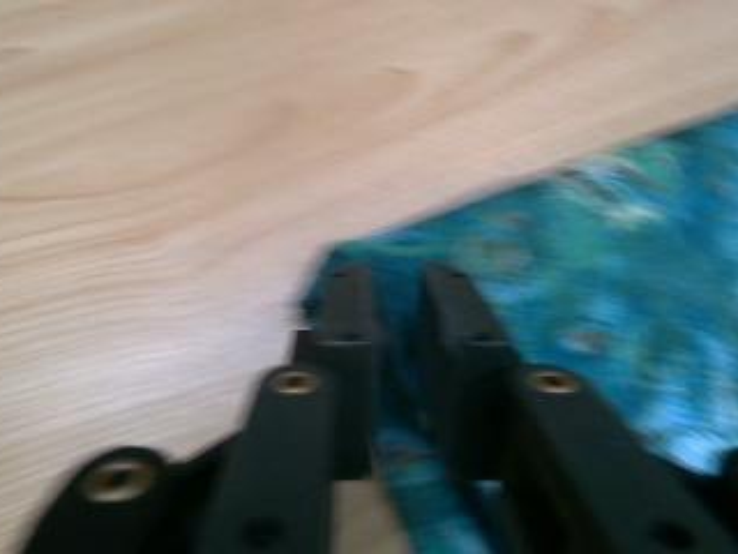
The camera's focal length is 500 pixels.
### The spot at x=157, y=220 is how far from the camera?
138 millimeters

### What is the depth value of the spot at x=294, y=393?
68 millimeters

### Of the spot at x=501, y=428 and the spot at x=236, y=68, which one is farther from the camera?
the spot at x=236, y=68

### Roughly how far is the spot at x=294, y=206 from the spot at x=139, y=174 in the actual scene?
47 millimeters

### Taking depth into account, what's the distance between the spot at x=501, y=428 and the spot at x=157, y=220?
107 millimeters

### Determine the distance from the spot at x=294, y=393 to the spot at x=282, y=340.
58 millimeters

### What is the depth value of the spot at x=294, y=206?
144 millimeters

